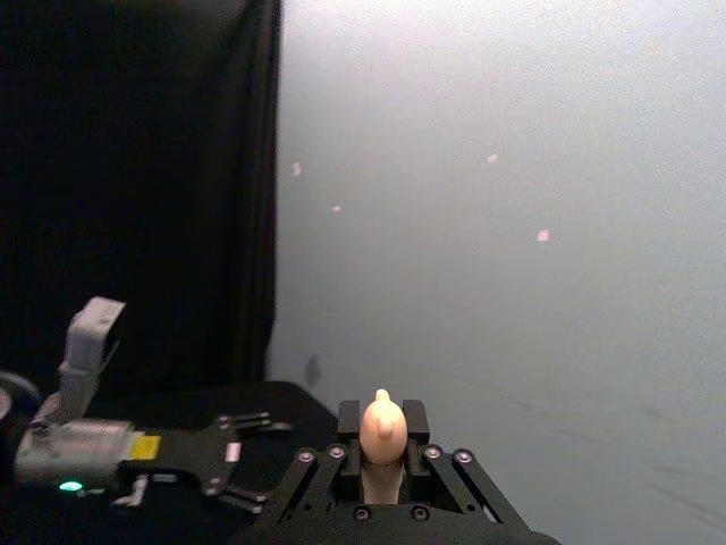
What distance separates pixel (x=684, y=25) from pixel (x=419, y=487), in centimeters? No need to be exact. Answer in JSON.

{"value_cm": 42}

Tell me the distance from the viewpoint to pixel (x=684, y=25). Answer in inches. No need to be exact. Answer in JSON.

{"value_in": 14}

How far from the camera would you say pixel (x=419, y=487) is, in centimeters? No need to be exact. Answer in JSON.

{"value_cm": 13}

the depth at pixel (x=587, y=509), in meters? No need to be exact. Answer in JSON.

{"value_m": 0.42}

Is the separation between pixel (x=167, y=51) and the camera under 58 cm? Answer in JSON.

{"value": false}

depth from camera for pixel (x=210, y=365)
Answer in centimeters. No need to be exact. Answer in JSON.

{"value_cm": 103}

